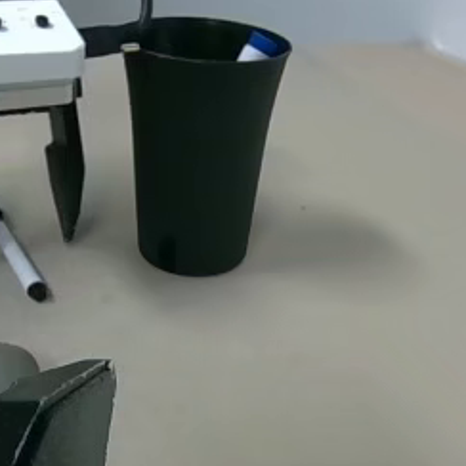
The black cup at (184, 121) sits 32.3 cm from the camera.
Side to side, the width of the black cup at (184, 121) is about 5.8 cm.
